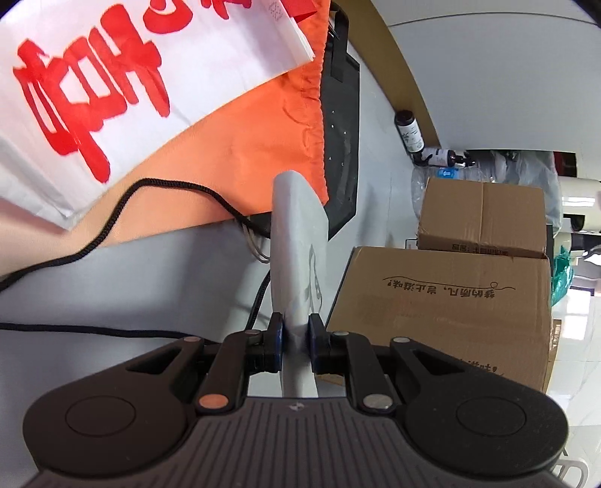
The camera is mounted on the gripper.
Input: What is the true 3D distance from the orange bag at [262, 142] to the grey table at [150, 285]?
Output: ~15.8 cm
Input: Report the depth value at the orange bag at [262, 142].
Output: It's about 24.3 cm away.
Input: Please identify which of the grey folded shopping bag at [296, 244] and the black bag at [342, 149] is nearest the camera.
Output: The grey folded shopping bag, by the look of it.
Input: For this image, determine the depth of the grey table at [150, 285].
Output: 18.9 cm.
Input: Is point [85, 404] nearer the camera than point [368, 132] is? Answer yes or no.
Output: yes
